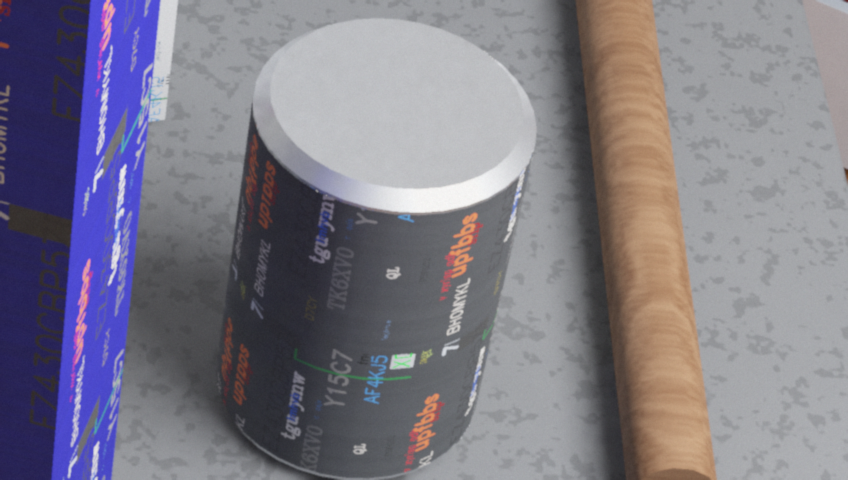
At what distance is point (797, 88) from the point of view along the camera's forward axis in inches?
37.62

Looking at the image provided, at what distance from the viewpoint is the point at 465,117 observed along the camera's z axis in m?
0.754

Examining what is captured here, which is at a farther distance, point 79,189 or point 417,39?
point 417,39

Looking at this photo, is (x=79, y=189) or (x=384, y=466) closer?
(x=79, y=189)

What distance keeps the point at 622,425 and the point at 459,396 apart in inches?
1.99

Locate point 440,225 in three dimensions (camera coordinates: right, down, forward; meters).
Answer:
(0.004, -0.004, 0.737)

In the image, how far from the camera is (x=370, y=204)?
2.396 feet

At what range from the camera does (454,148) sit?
74.5cm

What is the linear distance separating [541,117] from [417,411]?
0.551ft

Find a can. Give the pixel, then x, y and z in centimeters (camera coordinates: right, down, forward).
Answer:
(371, 246), at (-1.3, 0.2, 73.9)

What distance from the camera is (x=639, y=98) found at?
901 mm

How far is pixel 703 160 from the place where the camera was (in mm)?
923

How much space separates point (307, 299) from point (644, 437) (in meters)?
0.108

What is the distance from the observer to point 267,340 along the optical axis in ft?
2.552

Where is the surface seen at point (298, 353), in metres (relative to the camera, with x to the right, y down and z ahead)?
(-0.033, 0.030, 0.772)

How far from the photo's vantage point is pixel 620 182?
0.875 meters

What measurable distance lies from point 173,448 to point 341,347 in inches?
2.70

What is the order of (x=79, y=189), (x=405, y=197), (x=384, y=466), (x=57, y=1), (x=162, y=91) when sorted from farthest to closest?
(x=162, y=91) → (x=384, y=466) → (x=405, y=197) → (x=79, y=189) → (x=57, y=1)
